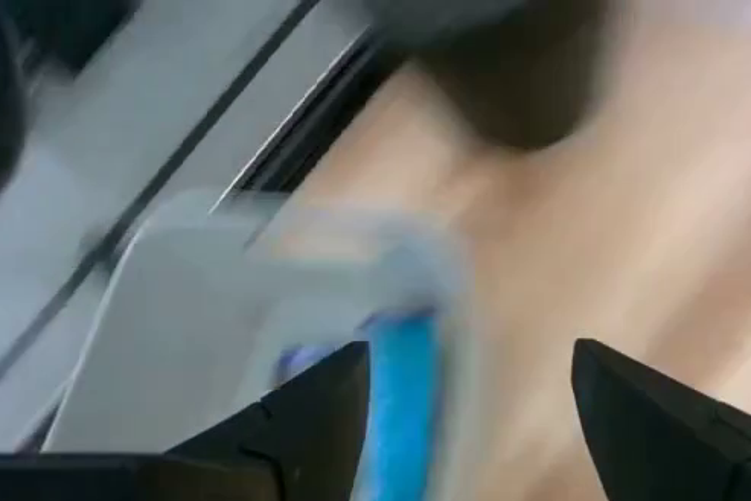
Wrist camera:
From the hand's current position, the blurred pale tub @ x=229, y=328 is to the left.
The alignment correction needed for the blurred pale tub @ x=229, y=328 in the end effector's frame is 10.9 cm to the left and 4.9 cm down.
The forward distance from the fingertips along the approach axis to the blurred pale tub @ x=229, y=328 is 12.1 cm.
